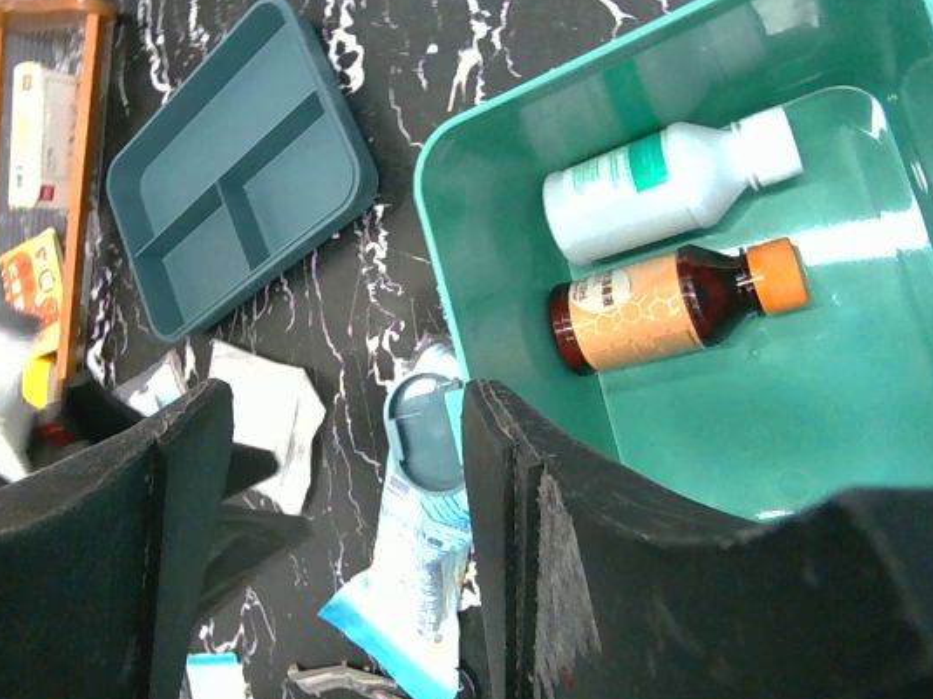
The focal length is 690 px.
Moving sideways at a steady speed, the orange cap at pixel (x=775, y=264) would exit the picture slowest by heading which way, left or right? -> left
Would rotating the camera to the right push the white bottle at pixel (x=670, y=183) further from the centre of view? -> no
